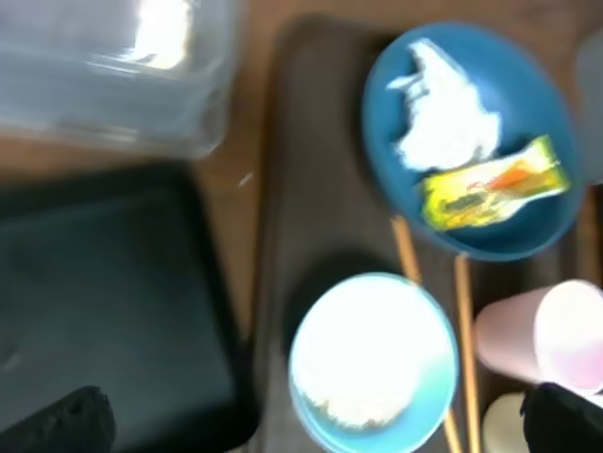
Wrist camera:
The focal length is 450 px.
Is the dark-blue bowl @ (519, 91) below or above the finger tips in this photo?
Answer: above
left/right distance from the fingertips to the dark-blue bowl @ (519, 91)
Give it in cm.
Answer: 18.0 centimeters to the right
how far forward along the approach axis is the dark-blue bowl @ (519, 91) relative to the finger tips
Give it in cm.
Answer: approximately 34.5 centimeters
